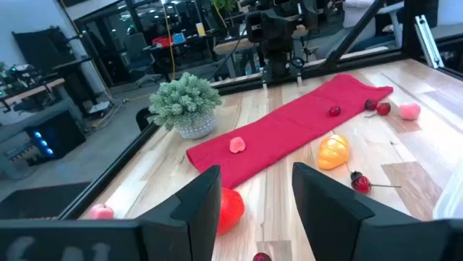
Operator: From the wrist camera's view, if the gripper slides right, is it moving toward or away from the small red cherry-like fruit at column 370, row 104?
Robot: toward
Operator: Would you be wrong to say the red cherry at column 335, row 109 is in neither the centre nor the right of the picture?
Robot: yes
